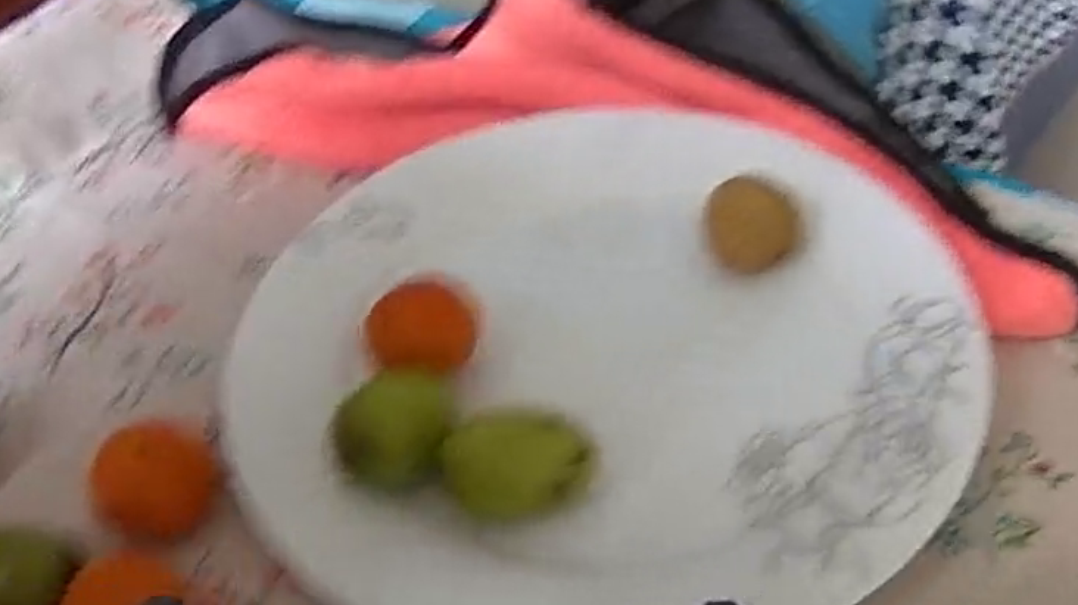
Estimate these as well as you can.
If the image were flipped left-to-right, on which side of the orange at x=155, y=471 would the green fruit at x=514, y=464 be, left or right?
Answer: Left.
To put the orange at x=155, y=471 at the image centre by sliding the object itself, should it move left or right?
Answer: Right.
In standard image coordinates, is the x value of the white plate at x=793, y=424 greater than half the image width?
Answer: Yes.
